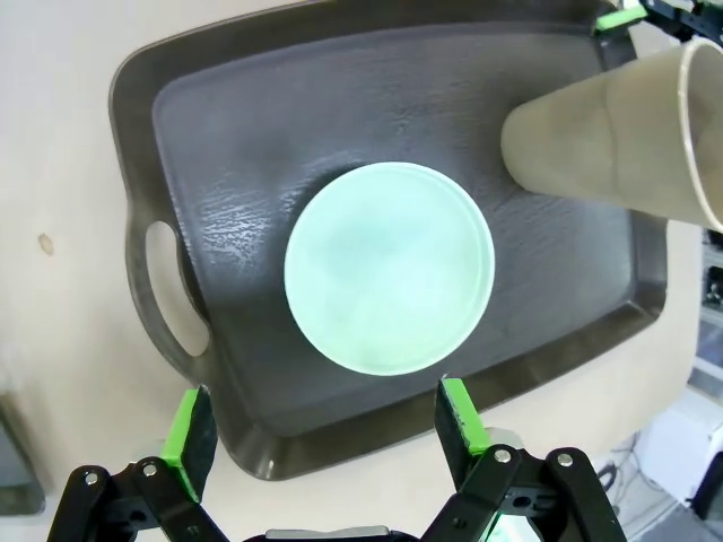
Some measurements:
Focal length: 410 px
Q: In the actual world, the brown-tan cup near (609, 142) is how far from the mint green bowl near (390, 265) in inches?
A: 5.1 inches
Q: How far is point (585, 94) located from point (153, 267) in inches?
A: 10.4 inches
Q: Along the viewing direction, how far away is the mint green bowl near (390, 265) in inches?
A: 8.6 inches
